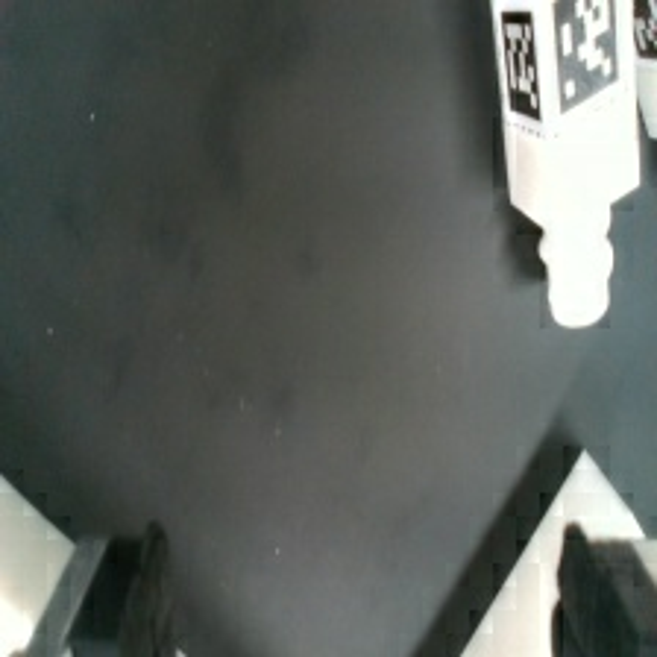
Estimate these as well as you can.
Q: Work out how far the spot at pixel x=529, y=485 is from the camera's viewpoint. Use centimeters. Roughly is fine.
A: 21
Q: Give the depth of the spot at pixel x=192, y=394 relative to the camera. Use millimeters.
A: 179
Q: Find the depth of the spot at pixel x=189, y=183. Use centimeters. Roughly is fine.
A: 16
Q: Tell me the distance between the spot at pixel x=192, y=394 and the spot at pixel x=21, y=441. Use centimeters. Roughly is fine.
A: 6
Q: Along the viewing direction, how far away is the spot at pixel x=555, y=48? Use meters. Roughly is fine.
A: 0.14
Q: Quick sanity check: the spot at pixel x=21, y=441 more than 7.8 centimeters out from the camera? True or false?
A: true
